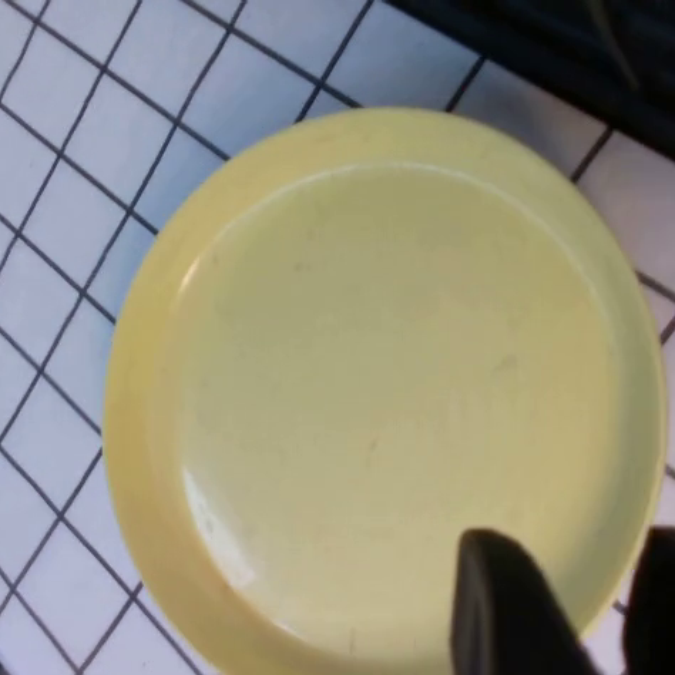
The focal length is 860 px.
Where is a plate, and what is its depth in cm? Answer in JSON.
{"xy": [376, 386], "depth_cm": 30.8}
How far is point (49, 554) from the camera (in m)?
0.390
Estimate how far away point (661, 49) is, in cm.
26.5
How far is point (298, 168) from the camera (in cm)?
31.9
